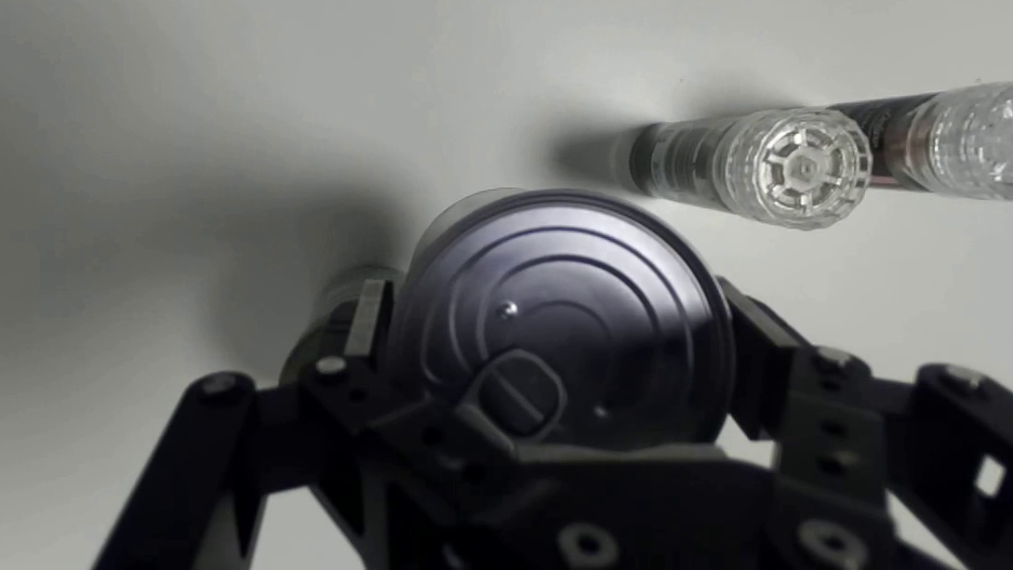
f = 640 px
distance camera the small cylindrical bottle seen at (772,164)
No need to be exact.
~240 millimeters
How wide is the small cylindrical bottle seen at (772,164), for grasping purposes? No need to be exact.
~40 millimeters
